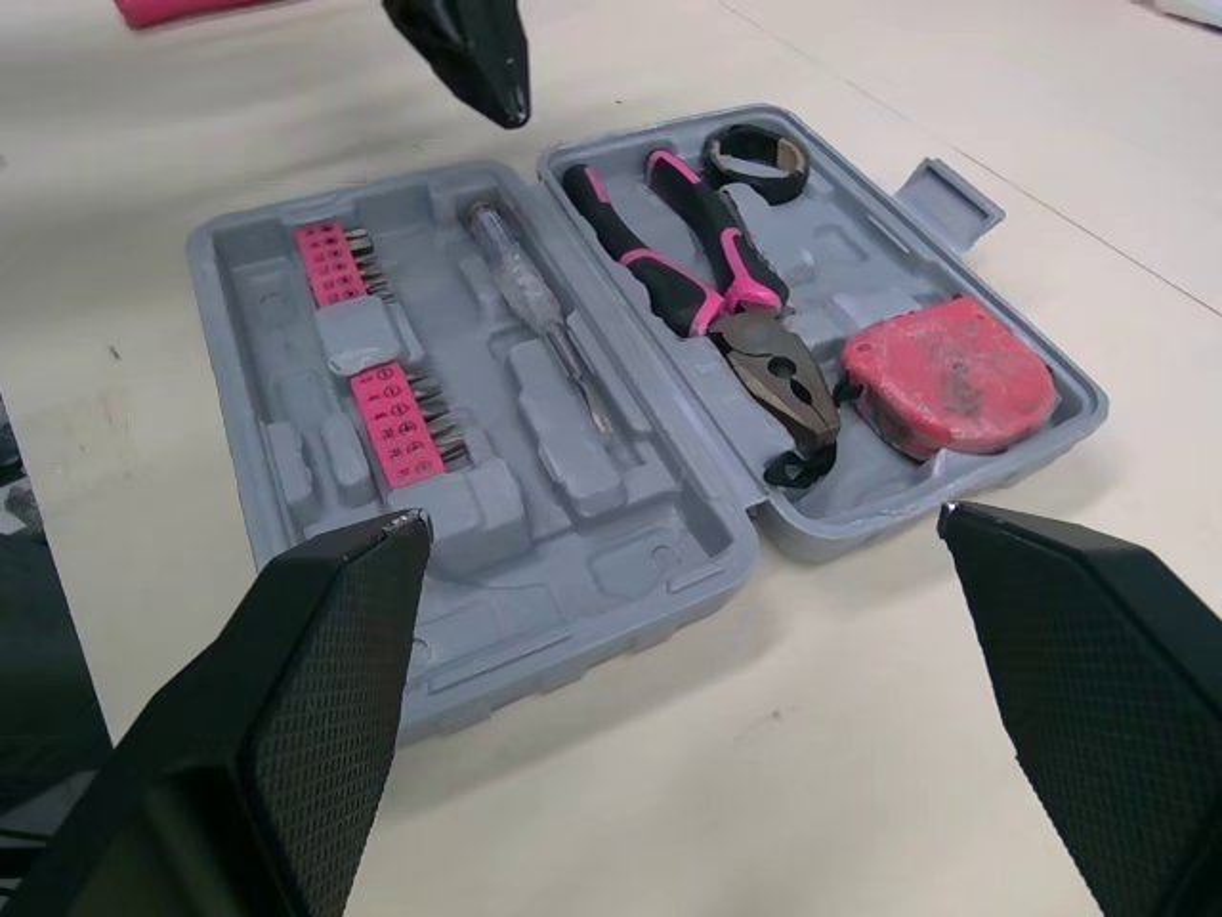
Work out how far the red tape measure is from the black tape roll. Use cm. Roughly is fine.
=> 14
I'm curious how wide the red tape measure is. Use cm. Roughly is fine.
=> 6
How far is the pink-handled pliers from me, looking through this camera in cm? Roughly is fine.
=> 24
